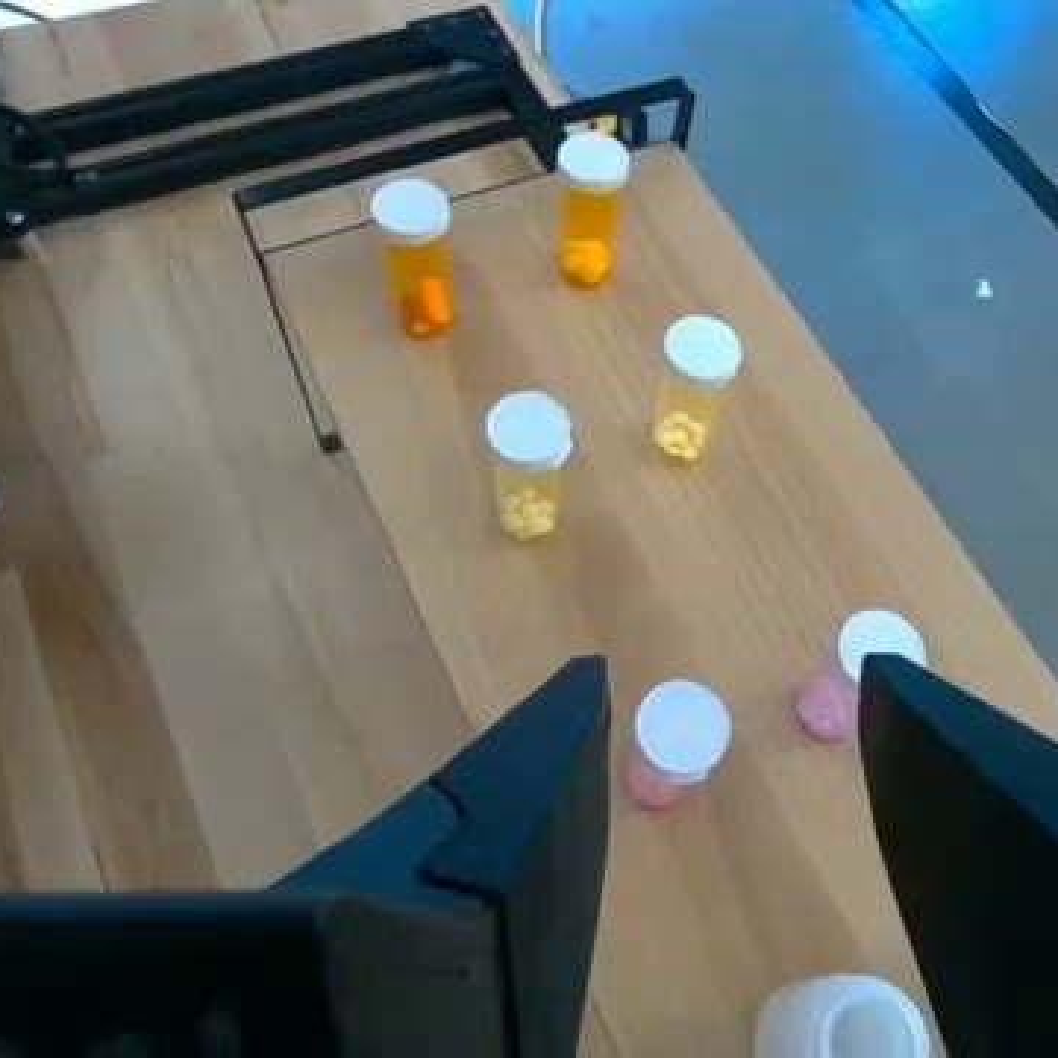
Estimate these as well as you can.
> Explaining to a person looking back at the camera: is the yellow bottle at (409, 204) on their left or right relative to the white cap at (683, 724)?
Right.
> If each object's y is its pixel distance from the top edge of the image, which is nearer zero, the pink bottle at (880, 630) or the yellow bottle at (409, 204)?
The yellow bottle.
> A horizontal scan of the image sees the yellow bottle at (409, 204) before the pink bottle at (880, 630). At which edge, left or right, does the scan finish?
Right.
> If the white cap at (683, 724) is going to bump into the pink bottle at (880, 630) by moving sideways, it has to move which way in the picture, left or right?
Right.
